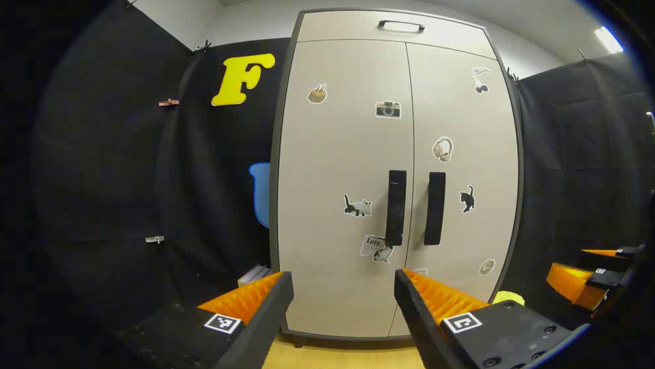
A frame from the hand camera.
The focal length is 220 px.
[request] The spot at pixel 458,117 or the spot at pixel 288,327: which one is nearer the camera?
[reply] The spot at pixel 458,117
[request] Camera distance of the spot at pixel 224,30?
[reply] Approximately 82.2 cm
[request] What's the z-distance of the spot at pixel 255,271 from the camera?
[reply] Approximately 62.9 cm
[request] The tall beige sticker-dotted shoe cabinet at 396,184 from the spot at pixel 309,187, distance?
[reply] Approximately 15.9 cm
[request] Would you say the tall beige sticker-dotted shoe cabinet at 396,184 lies more than 20 cm from where the camera is? True or false?
[reply] True
[request] How far is the spot at pixel 255,271 away from the spot at pixel 216,107?
[reply] Approximately 79.0 cm
